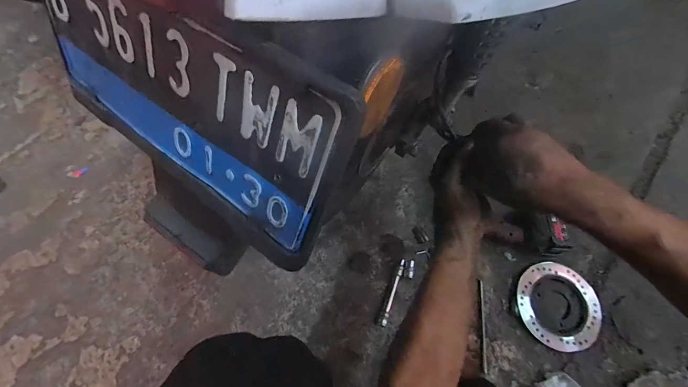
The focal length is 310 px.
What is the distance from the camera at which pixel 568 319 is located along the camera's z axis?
62.5cm

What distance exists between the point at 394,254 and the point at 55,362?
69.9 cm

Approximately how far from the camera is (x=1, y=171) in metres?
0.754

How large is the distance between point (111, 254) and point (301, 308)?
0.447m

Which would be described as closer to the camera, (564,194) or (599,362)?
(564,194)

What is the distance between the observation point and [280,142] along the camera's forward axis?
182 mm

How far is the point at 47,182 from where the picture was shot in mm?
755

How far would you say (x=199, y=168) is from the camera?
0.236 m

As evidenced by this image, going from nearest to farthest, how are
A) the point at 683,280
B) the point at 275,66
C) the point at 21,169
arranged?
the point at 275,66 < the point at 683,280 < the point at 21,169

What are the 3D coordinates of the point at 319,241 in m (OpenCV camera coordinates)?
(-0.056, 0.108, 0.705)

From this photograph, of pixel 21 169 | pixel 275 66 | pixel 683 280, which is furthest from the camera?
pixel 21 169

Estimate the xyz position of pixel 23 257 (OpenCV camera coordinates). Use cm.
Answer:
(-69.9, 13.9, 68.1)

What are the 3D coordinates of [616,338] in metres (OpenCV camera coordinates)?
(0.526, 0.280, 0.604)

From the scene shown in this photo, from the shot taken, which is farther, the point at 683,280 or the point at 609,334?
the point at 609,334

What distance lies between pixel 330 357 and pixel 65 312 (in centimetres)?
54.7

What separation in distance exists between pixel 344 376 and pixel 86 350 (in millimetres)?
505

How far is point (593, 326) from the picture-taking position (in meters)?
0.615

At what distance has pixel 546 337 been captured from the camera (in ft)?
2.016

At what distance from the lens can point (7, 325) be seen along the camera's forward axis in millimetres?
621

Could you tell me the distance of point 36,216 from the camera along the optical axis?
71.9cm

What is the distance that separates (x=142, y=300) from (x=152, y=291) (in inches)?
0.92

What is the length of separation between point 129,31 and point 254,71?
10.9 centimetres

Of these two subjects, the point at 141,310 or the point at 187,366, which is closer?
the point at 187,366
